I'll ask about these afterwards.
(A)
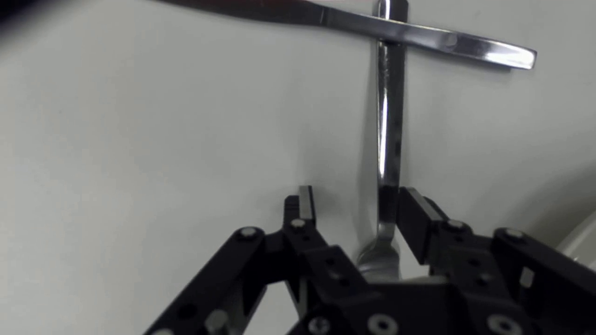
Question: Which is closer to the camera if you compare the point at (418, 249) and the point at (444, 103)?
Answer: the point at (418, 249)

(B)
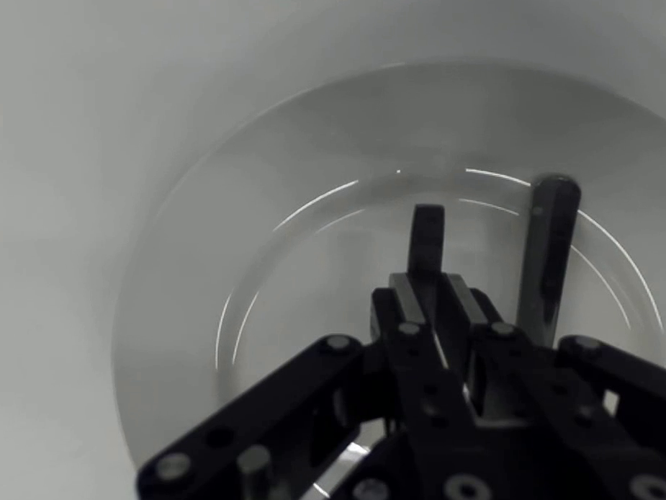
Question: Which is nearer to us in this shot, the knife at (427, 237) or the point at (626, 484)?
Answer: the point at (626, 484)

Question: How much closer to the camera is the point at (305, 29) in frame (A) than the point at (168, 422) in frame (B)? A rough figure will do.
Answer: 57 millimetres

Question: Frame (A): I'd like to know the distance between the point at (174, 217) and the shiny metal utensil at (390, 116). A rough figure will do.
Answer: 122 millimetres

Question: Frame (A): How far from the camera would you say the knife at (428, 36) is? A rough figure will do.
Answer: 160 millimetres

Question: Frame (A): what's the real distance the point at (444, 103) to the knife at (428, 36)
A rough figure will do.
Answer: 36 millimetres

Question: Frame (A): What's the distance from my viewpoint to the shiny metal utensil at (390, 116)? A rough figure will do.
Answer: 166 millimetres

